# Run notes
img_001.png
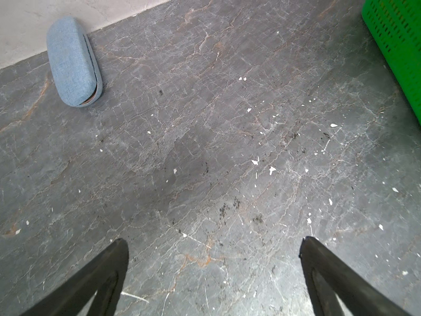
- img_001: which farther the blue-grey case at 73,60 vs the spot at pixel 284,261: the blue-grey case at 73,60
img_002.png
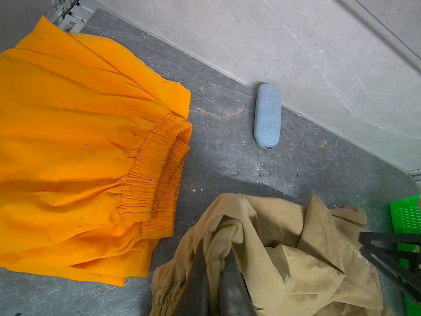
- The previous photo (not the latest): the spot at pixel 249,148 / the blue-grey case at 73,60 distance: 0.289 metres
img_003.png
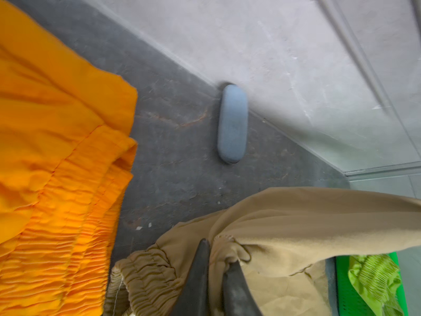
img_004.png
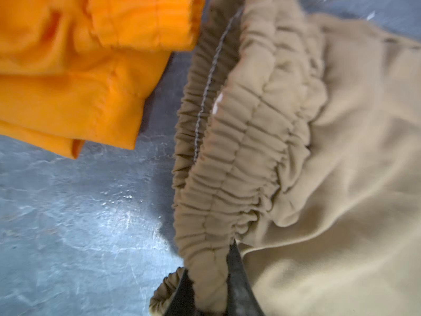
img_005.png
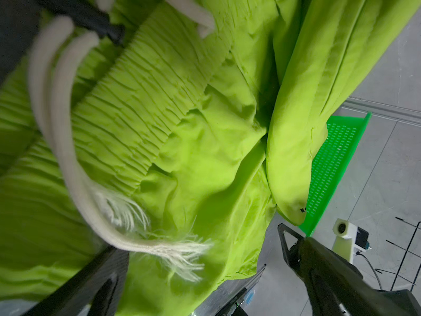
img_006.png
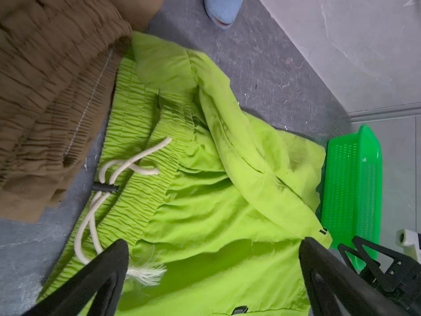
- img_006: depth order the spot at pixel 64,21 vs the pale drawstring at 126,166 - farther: the pale drawstring at 126,166
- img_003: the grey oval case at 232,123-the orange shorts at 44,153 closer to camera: the orange shorts
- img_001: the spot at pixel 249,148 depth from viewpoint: 0.249 metres
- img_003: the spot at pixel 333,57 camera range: 0.307 metres
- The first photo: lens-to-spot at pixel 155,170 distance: 0.250 metres
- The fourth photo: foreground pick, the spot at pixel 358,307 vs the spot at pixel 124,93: the spot at pixel 124,93
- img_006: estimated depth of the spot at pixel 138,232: 0.214 metres
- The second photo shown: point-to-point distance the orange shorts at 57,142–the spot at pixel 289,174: 0.420 metres
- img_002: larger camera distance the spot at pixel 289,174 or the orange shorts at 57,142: the spot at pixel 289,174
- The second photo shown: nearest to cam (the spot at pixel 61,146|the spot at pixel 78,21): the spot at pixel 61,146
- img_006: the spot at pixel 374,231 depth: 0.577 metres
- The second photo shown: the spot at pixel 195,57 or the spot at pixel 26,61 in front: the spot at pixel 26,61
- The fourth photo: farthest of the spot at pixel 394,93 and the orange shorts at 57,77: the spot at pixel 394,93
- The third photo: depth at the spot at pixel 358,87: 0.357 metres
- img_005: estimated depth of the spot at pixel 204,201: 0.159 metres
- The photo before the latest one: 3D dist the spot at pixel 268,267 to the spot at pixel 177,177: 0.853 metres
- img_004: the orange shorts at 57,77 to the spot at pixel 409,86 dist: 0.217 metres
